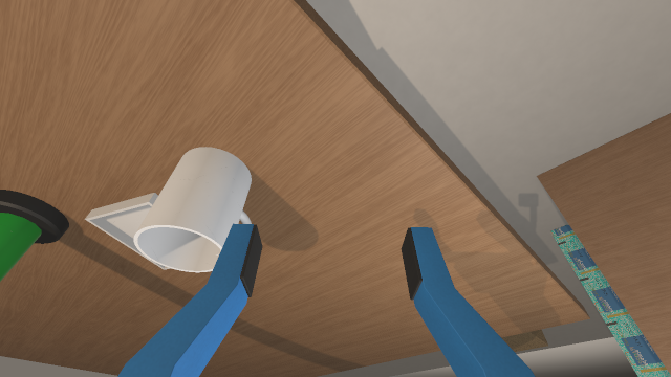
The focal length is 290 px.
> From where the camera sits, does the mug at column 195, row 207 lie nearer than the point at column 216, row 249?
yep
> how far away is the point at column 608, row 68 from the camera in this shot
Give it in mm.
approximately 1089 millimeters
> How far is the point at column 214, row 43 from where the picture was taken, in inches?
approximately 8.7 inches
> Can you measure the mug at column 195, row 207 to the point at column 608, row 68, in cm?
approximately 150.2 centimeters
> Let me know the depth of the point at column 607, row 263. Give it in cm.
approximately 111.0 centimeters
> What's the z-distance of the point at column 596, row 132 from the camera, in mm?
approximately 1293 millimeters
